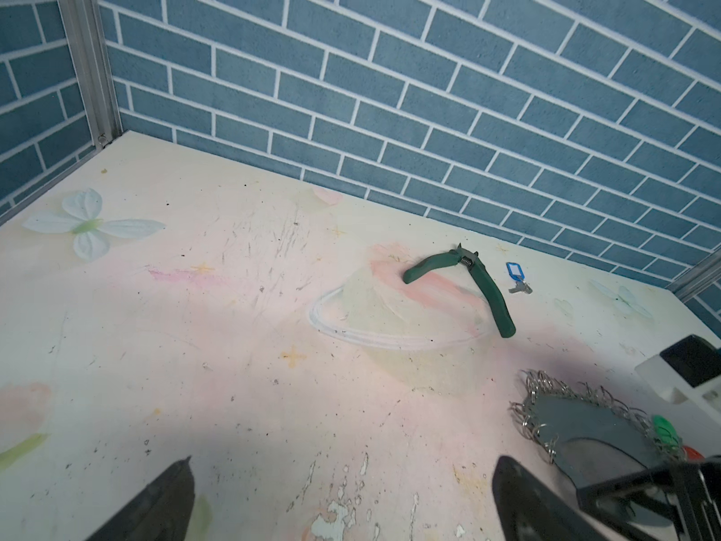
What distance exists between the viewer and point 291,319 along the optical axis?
1.008 feet

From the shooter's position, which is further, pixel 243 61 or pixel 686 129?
pixel 686 129

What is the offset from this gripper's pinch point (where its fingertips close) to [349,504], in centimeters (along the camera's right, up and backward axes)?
(-0.1, -10.0, -11.8)

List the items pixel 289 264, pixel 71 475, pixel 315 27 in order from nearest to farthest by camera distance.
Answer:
pixel 71 475 < pixel 289 264 < pixel 315 27

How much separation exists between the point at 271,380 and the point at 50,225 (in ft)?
0.89

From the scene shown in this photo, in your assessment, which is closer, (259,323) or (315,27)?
(259,323)

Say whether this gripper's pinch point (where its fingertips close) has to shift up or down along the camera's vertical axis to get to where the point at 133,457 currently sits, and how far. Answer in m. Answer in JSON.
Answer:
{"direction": "down", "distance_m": 0.057}

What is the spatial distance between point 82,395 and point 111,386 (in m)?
0.02

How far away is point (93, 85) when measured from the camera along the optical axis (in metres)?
0.43

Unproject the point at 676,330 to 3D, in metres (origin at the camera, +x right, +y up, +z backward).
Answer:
(0.575, -0.104, -0.593)

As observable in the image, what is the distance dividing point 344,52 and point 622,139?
1.543ft

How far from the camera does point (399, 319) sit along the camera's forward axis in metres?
0.36

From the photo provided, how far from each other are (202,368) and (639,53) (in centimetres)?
67.4

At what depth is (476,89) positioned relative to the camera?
0.50m

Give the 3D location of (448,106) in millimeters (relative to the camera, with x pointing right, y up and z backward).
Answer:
(134, 236, -507)

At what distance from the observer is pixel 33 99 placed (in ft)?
1.17

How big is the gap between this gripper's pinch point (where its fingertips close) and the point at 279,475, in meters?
0.15

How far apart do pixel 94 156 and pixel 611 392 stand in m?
0.73

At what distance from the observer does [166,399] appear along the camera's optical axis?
21.4 centimetres

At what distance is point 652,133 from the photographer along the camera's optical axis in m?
0.55

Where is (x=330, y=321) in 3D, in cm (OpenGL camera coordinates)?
(-3.5, -5.3, -32.2)

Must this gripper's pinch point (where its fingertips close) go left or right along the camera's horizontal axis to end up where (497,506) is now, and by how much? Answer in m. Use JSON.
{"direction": "right", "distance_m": 0.047}

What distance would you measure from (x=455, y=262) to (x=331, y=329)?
0.26 meters

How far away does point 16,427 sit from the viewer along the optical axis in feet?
0.56

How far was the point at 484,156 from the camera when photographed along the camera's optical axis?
557 mm

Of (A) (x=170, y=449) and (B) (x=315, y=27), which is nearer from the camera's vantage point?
(A) (x=170, y=449)

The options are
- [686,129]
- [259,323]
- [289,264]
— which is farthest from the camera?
[686,129]
